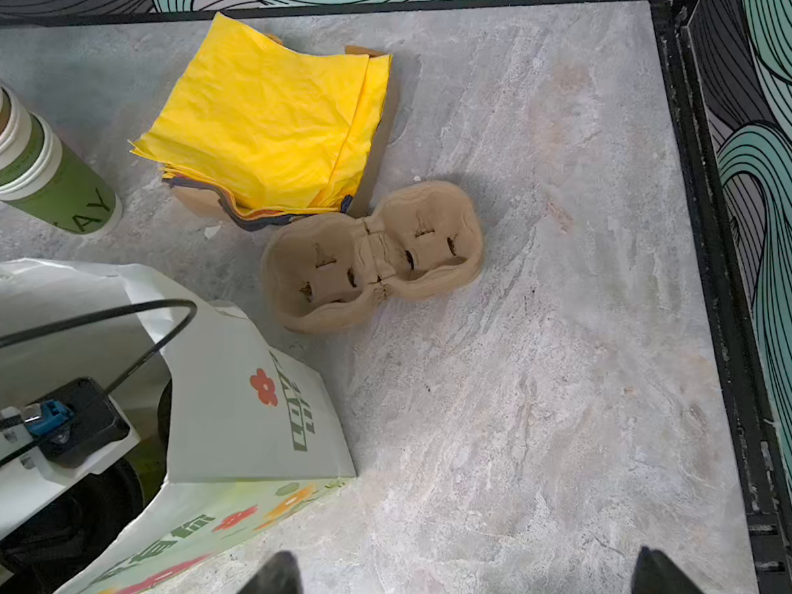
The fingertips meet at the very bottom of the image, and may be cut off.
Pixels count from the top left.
**How far is the brown pulp cup carrier in front of your fingers, counting only the direction they point (cm)? Just the number.**
39.0

**In the left-right direction, how far is the brown pulp cup carrier from the fingers (cm)?**
left by 13.1

